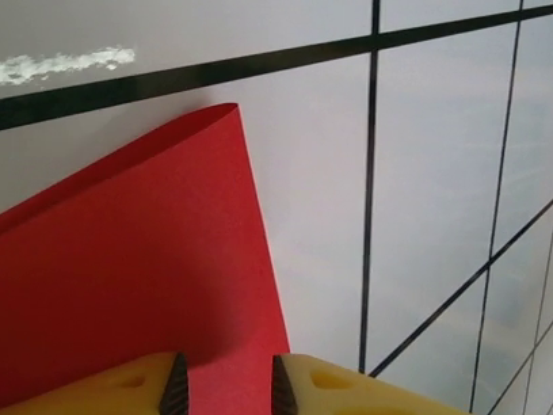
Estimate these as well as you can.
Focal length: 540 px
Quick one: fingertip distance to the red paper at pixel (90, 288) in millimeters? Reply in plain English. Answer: The Euclidean distance from the gripper fingertips to the red paper at pixel (90, 288) is 32 millimetres.
